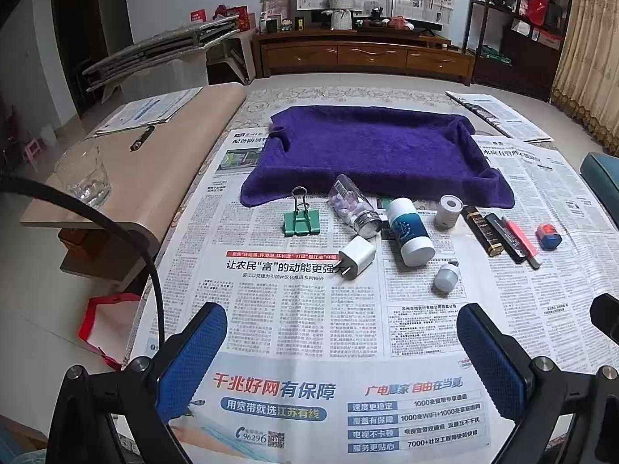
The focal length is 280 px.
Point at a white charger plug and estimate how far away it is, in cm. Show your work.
Position in the image: (358, 254)
Edge pixels: (340, 271), (370, 242)
Apparent size = sqrt((370 - 340)**2 + (271 - 242)**2) = 42 px
Real size ~ 4.4 cm
Distance from the camera = focal length * real size / apparent size = 280 * 4.4 / 42 = 29.3 cm
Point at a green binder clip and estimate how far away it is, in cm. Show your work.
Position in the image: (301, 221)
Edge pixels: (287, 212), (316, 210)
Apparent size = sqrt((316 - 287)**2 + (212 - 210)**2) = 29 px
Real size ~ 3.6 cm
Distance from the camera = focal length * real size / apparent size = 280 * 3.6 / 29 = 34.8 cm
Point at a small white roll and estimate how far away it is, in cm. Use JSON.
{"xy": [450, 207], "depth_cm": 31.3}
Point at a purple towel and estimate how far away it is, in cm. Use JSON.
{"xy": [392, 153], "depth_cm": 43.1}
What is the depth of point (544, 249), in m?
0.31
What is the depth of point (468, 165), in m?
0.41
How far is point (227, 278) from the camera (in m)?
0.28
